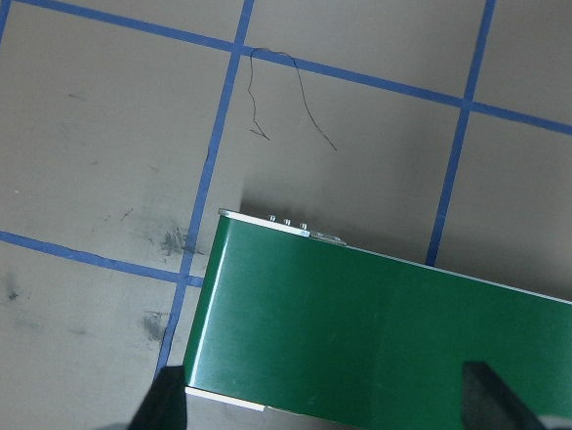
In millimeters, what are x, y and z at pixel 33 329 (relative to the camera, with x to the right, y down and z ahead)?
(-257, 117, 462)

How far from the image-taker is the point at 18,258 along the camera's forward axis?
0.460m

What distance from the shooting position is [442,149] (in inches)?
18.25

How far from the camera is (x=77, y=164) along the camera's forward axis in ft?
1.509

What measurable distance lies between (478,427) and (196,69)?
1.365 ft

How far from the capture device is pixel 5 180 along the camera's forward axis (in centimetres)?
45.9

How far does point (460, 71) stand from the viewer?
1.518 ft

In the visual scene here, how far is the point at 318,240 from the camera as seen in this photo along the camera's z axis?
394 millimetres

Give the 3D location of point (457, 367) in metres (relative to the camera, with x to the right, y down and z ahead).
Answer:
(0.150, 0.134, 0.397)

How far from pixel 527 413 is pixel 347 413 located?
30.9 centimetres

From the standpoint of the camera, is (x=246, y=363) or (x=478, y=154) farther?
(x=478, y=154)

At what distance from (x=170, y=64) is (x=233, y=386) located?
1.045 feet

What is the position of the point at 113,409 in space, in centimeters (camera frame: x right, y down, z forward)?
(-17.6, 19.9, 46.4)

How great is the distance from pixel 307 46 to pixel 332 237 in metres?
0.202

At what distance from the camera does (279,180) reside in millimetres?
462

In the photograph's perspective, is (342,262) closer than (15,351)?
Yes

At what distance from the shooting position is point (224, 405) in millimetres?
464

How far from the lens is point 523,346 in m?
0.397

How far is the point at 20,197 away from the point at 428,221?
1.368 feet

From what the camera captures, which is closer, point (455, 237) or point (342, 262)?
point (342, 262)
